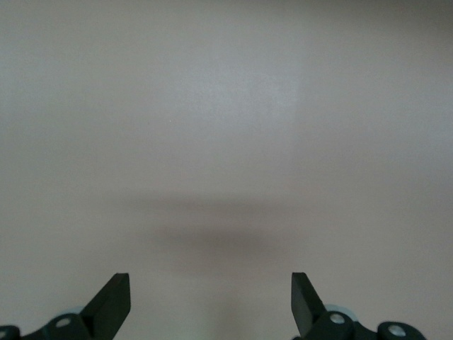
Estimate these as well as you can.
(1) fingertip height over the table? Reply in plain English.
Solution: The tool tip's height over the table is 17.9 inches.
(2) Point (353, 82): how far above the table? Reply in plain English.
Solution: Relative to the table, the height of point (353, 82) is 0.0 inches.
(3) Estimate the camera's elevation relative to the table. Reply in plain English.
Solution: The lens's height over the table is 23.9 inches.
